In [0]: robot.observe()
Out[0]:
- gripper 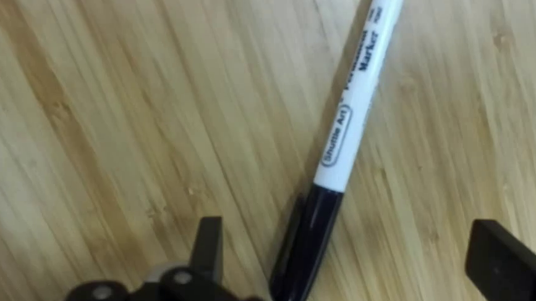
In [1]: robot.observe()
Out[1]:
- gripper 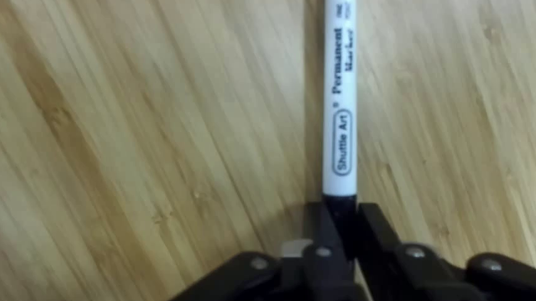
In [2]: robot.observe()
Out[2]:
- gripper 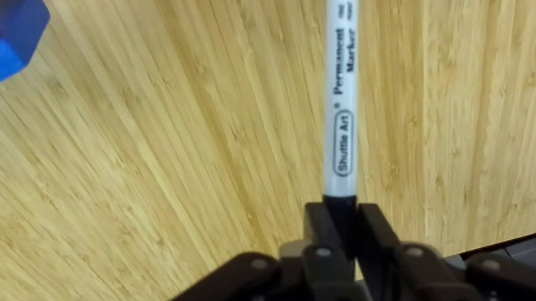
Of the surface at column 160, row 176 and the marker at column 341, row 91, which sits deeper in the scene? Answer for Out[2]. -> The surface at column 160, row 176
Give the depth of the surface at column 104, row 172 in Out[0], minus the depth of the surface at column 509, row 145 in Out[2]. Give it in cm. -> -24.8 cm
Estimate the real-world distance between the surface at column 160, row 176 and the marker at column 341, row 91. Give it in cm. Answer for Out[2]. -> About 23.8 cm
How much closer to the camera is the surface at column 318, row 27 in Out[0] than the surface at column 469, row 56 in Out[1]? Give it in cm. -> 2.6 cm
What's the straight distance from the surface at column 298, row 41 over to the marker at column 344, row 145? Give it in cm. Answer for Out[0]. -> About 4.1 cm
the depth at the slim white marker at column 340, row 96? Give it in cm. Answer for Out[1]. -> About 16.3 cm
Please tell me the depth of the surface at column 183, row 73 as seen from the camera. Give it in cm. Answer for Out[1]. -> About 15.5 cm
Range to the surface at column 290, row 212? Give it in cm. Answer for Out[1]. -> About 17.0 cm
